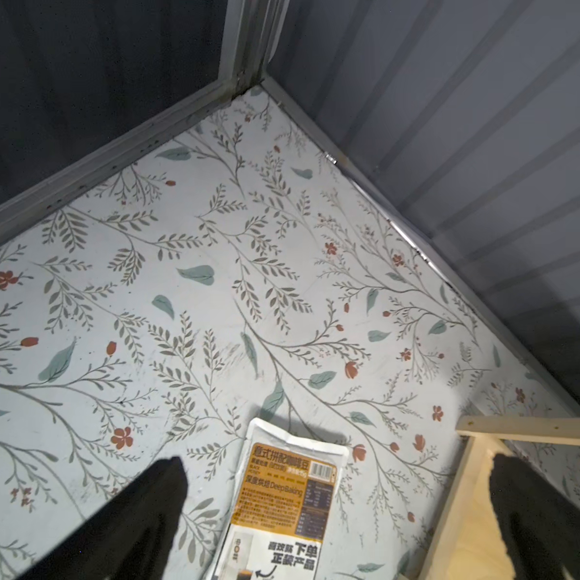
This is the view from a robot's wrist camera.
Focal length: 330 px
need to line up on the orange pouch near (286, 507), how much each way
3.7 centimeters left; 17.8 centimeters down
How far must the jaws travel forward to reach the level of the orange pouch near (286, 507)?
9.8 centimeters
